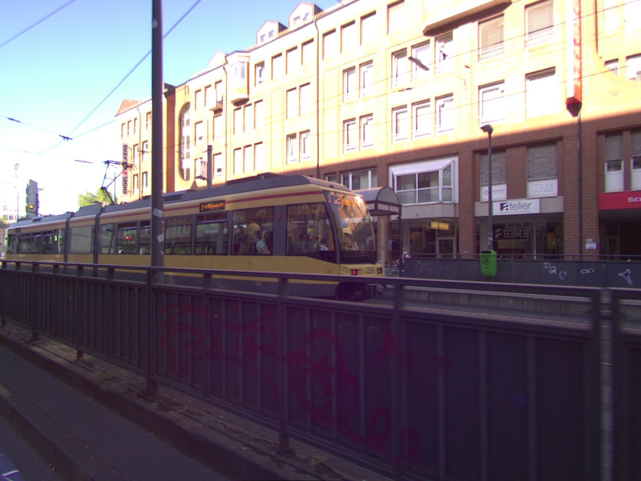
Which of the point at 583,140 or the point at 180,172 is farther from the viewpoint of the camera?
the point at 180,172

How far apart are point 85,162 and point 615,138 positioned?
40693mm

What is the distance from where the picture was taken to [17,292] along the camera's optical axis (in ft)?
16.6

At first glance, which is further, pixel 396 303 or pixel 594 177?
pixel 594 177

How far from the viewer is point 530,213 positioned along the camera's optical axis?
64.3 ft

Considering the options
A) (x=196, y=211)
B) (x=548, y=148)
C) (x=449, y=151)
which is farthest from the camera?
(x=449, y=151)

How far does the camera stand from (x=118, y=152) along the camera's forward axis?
45.5 metres

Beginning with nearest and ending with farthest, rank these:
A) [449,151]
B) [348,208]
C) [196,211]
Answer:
[348,208] → [196,211] → [449,151]

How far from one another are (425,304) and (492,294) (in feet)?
5.32

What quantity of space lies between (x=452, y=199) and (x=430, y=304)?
12.4 meters

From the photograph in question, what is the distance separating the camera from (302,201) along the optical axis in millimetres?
9799

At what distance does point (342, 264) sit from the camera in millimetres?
9318

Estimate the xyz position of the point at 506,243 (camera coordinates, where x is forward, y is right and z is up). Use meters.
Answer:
(26.24, 11.75, -0.18)

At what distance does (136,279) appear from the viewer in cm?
1437

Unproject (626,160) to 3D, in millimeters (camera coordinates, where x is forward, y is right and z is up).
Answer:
(21623, 15697, 4022)

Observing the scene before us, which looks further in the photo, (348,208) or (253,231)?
(253,231)

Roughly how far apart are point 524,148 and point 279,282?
51.4 feet

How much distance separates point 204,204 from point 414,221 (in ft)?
51.1

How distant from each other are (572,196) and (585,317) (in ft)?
39.4

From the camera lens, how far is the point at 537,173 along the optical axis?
19712 millimetres

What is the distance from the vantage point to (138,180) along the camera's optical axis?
42850mm

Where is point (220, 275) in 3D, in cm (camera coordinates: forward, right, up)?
(1134, -288, -98)

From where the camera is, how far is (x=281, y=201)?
399 inches
